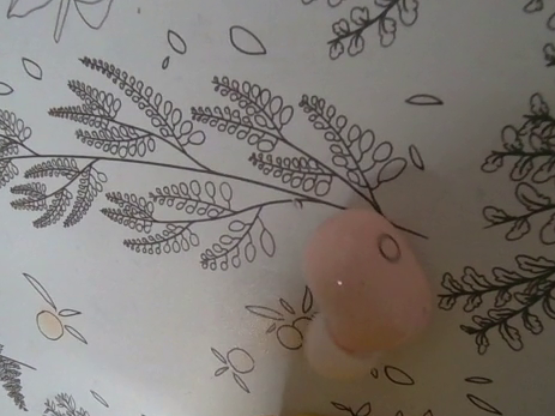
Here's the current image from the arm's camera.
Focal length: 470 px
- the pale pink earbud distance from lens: 7.3 cm
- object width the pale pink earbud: 1.9 cm
